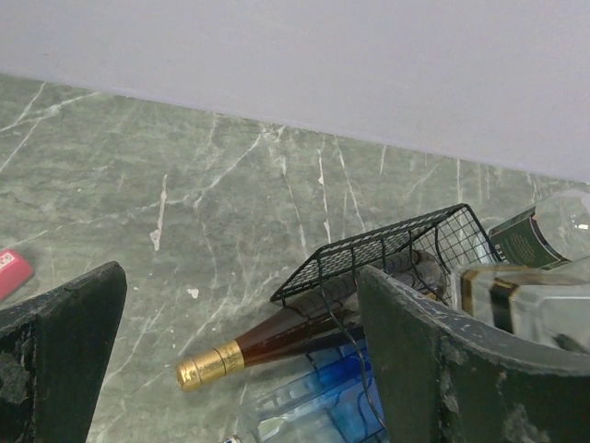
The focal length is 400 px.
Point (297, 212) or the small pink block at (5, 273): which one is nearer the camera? the small pink block at (5, 273)
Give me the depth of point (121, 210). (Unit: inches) 17.7 in
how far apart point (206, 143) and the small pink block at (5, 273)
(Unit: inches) 11.4 in
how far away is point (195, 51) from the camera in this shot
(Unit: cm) 48.8 cm
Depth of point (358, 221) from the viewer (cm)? 57.9 cm
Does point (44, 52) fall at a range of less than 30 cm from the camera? no
